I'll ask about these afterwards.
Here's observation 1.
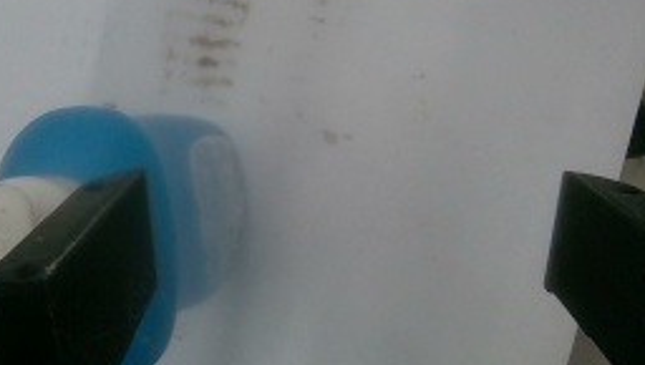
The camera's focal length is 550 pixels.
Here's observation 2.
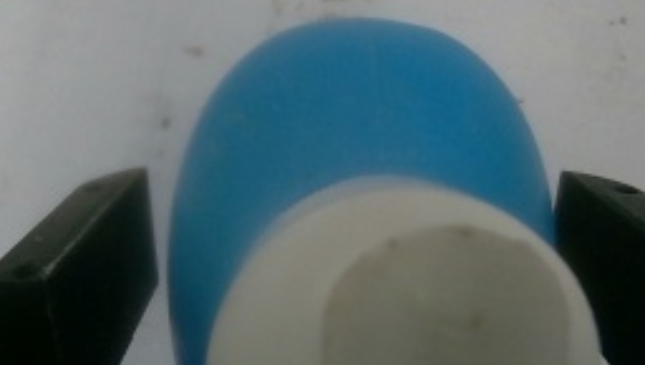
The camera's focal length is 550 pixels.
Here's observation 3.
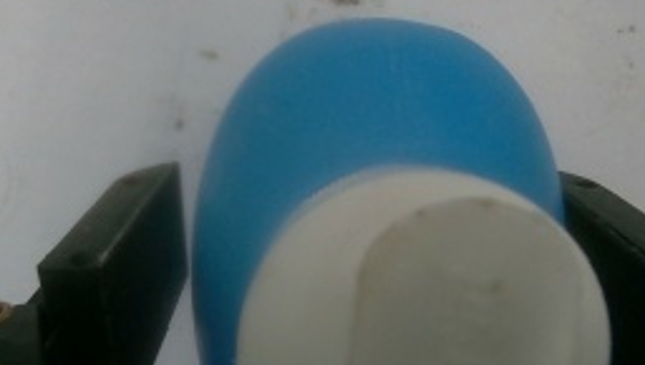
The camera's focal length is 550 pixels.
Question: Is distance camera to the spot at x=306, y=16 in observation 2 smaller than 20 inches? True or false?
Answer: true

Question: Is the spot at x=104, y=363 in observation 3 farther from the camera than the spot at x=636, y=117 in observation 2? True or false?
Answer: false

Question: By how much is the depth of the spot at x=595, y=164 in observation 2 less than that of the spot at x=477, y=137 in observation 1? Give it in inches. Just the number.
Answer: 2.8

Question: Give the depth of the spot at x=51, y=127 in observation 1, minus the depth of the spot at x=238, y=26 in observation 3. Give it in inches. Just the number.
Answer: -3.2

